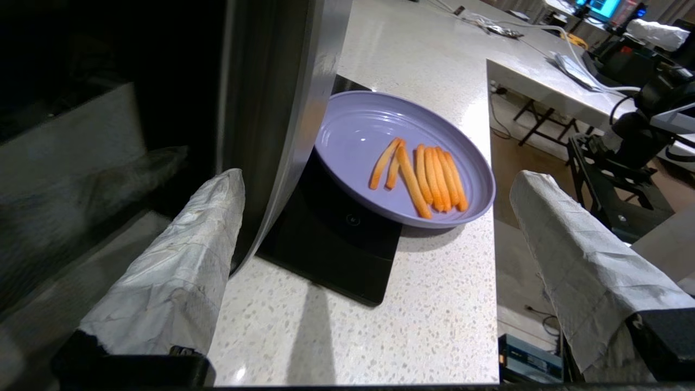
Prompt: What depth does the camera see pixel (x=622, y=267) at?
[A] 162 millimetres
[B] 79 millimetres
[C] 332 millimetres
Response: B

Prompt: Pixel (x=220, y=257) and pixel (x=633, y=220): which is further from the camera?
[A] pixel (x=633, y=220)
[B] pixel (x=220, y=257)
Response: A

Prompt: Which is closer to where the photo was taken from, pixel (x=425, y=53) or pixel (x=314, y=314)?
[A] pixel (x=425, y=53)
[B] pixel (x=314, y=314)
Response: B

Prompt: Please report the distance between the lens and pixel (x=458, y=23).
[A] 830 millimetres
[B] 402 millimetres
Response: A

